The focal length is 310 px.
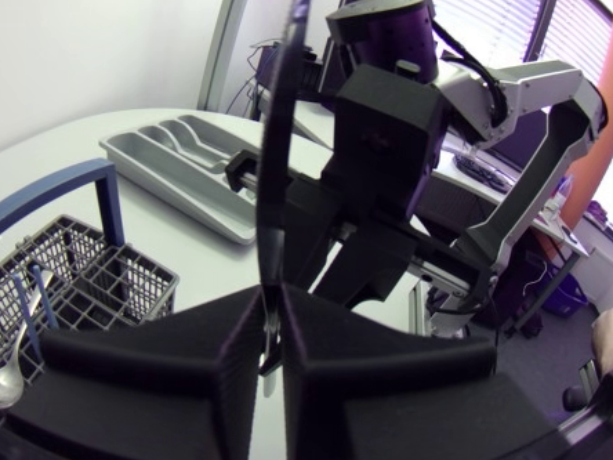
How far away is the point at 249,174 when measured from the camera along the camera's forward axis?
18.2cm

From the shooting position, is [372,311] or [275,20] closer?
[372,311]

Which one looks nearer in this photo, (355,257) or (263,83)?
(355,257)

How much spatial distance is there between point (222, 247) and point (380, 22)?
395 millimetres

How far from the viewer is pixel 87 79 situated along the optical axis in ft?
2.02

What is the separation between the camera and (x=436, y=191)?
2.19m

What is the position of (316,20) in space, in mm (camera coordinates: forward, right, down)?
(1723, 98, -1368)

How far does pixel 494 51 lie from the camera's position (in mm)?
1891

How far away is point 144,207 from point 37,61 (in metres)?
0.47

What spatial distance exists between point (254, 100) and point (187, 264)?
1209mm

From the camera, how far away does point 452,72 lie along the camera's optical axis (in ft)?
0.59

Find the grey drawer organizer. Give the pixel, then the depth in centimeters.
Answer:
[180,162], 53.1 centimeters

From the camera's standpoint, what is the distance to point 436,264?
0.503 ft

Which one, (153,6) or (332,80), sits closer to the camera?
(153,6)

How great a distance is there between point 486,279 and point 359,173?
0.287 ft

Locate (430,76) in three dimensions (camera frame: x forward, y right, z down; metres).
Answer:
(0.170, 0.081, -0.095)

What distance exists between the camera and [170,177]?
0.55m

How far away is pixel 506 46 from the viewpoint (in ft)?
6.06
